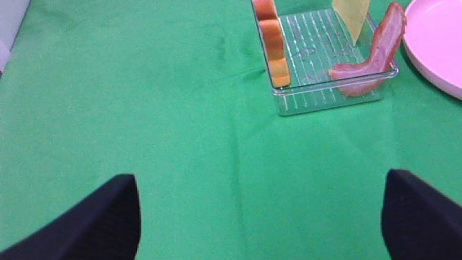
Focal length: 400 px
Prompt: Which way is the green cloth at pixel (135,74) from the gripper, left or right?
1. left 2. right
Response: 1.

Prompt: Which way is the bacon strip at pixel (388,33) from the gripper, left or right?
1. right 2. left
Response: 1.

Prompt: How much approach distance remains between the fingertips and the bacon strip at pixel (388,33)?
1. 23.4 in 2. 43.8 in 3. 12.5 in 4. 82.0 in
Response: 3.

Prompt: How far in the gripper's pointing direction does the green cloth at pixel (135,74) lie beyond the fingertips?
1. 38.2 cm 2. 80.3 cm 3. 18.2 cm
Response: 1.

